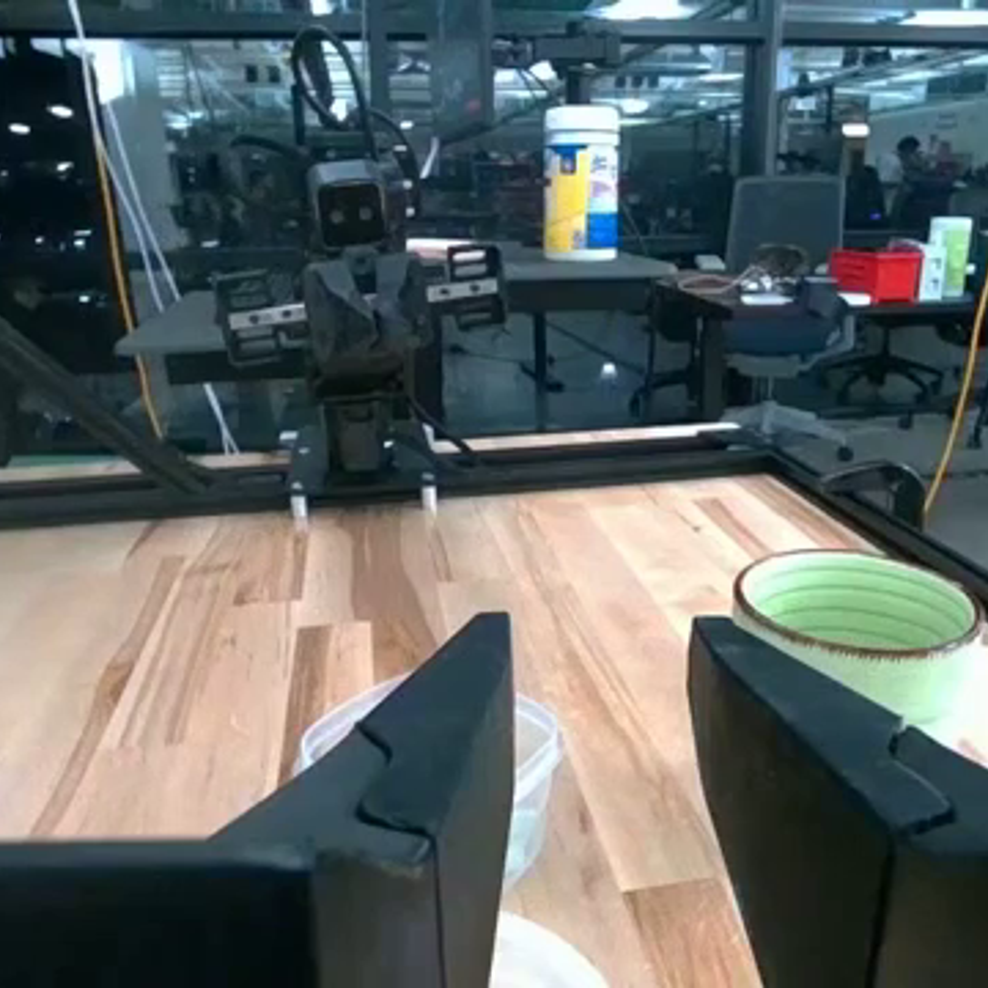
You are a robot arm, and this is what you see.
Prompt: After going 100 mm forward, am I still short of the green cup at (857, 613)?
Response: yes

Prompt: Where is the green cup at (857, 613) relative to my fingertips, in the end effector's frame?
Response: 12.4 cm to the right, then 11.7 cm down, then 22.9 cm forward

